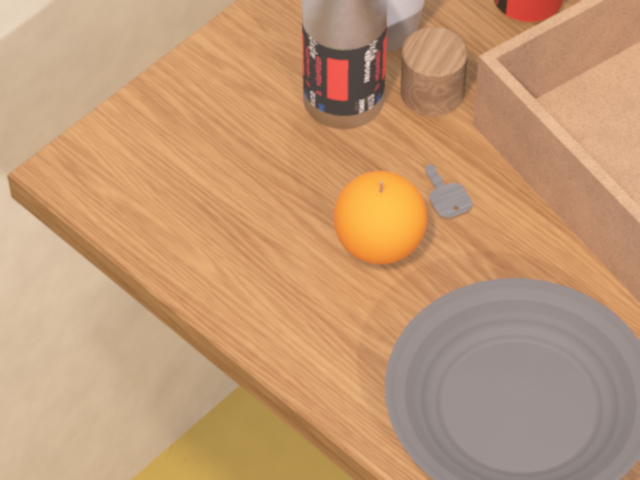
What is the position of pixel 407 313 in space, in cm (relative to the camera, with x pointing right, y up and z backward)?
(5.9, -4.9, -144.1)

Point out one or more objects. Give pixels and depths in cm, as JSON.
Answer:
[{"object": "cylinder", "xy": [433, 71], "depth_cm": 150.6}, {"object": "key", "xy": [447, 197], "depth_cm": 149.4}]

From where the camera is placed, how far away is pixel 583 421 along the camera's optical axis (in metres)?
1.39

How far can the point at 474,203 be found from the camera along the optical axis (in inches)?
58.88

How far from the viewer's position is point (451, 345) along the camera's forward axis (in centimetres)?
141.5

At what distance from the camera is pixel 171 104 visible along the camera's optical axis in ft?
5.08

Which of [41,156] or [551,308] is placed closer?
[551,308]

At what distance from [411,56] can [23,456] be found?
78.7 cm

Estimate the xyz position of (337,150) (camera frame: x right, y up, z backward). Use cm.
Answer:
(1.2, 6.4, -152.4)

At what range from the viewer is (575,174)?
56.57 inches

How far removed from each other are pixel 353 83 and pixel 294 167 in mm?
74

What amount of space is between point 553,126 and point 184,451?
3.354 feet

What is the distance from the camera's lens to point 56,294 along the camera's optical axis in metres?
1.99

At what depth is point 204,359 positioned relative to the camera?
230.8cm

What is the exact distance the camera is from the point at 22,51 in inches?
67.83

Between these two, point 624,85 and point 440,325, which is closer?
point 440,325

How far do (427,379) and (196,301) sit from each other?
16.8cm

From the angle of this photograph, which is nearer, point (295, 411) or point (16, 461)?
point (295, 411)
